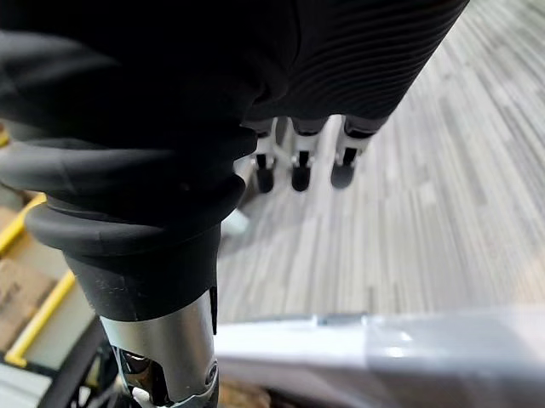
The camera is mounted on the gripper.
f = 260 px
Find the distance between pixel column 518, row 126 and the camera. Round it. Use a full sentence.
Relative to the camera, pixel column 518, row 126 sits at a depth of 66 centimeters.
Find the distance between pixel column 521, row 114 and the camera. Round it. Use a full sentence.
Relative to the camera, pixel column 521, row 114 sits at a depth of 67 centimeters.
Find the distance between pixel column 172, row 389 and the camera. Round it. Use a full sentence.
Relative to the camera, pixel column 172, row 389 sits at a depth of 9 centimeters.
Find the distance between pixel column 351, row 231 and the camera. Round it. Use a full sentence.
Relative to the camera, pixel column 351, row 231 sits at a depth of 90 centimeters.
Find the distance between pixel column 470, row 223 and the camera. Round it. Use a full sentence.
Relative to the camera, pixel column 470, row 223 sits at a depth of 62 centimeters.
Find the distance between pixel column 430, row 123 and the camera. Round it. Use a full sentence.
Relative to the camera, pixel column 430, row 123 sits at a depth of 89 centimeters.
